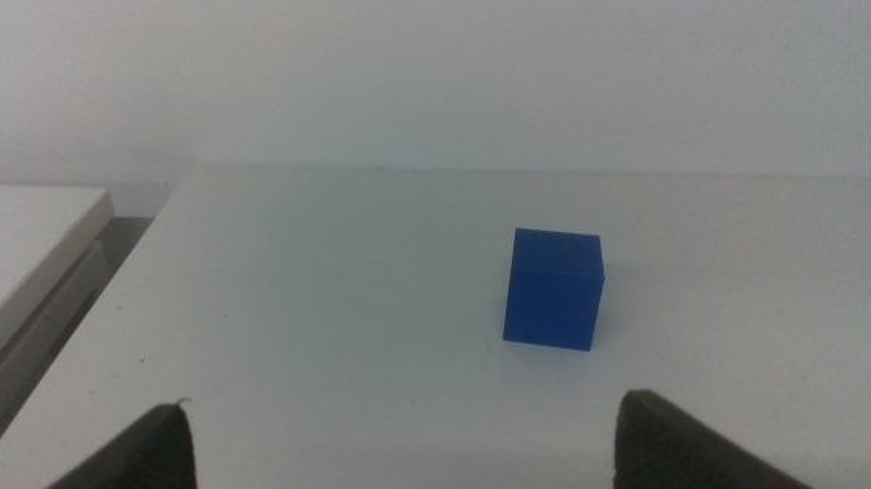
### How much more must the gripper move forward for its fingers to be level with the blue cube at 556,257 in centimetres?
26.8 centimetres.

### For the next grasp on the blue cube at 556,257, shift left or shift right?
Right.

